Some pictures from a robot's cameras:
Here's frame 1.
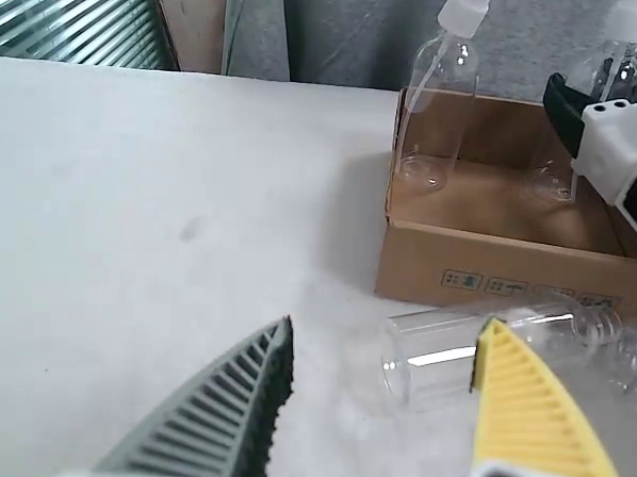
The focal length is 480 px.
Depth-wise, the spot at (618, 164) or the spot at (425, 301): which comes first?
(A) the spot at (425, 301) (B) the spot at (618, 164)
(B) the spot at (618, 164)
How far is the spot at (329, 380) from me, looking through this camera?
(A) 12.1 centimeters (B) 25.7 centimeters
(B) 25.7 centimeters
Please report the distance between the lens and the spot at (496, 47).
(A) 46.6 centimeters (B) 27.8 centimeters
(A) 46.6 centimeters
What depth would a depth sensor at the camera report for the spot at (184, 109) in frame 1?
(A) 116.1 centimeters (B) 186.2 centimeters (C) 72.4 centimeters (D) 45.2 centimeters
(D) 45.2 centimeters
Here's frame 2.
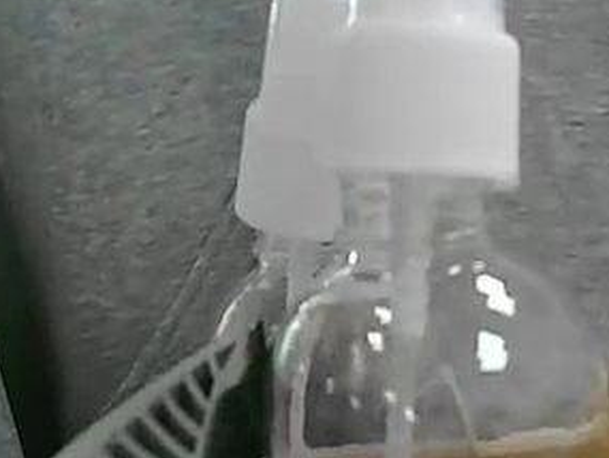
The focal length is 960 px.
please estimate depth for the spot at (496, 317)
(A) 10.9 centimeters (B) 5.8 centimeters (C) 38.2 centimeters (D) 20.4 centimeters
(A) 10.9 centimeters
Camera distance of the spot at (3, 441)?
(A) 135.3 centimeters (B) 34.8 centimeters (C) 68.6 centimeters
(B) 34.8 centimeters
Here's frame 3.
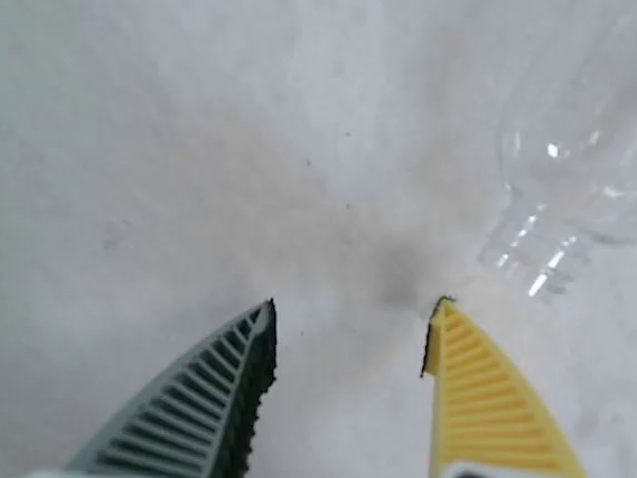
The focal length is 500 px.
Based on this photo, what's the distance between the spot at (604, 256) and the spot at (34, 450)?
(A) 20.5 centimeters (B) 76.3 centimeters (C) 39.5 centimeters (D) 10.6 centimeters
(A) 20.5 centimeters
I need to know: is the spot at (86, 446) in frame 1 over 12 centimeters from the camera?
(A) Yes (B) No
(A) Yes
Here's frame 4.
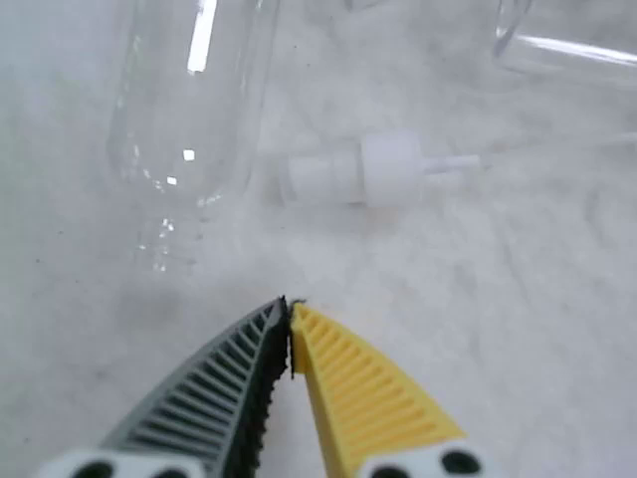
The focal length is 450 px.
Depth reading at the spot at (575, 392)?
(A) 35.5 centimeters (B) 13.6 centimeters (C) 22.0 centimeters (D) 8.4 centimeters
(B) 13.6 centimeters
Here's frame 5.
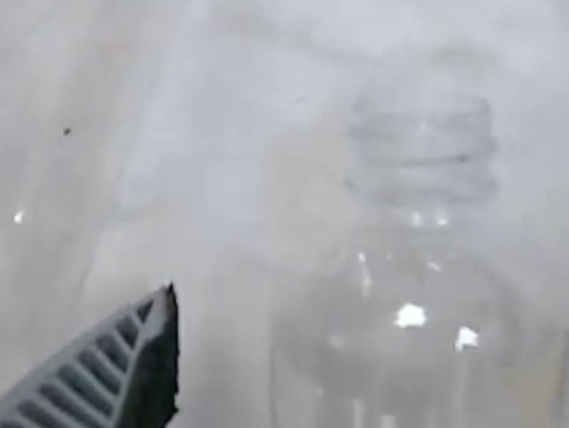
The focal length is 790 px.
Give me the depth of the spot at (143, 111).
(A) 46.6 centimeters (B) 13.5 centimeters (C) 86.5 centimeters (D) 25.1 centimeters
(B) 13.5 centimeters
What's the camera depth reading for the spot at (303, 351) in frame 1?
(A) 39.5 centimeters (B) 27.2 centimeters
(B) 27.2 centimeters
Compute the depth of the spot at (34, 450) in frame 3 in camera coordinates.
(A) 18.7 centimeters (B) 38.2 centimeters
(A) 18.7 centimeters
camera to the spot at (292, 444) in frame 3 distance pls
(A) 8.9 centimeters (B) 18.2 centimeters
(B) 18.2 centimeters
